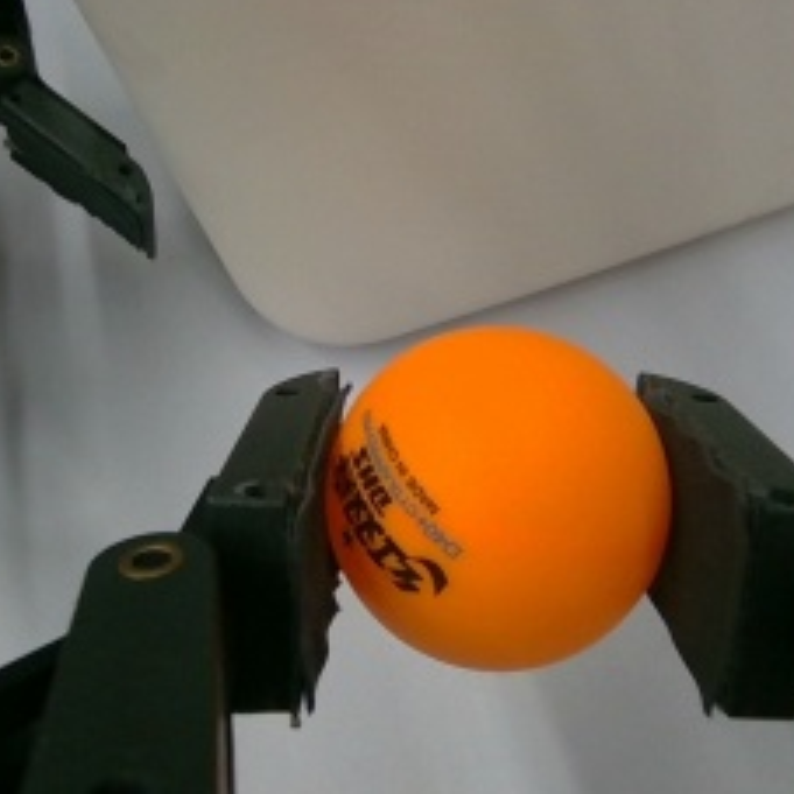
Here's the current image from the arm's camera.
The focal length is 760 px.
Question: Would the orange ball seen at (x=498, y=484) go between two walls 0.05 m apart?
Answer: yes

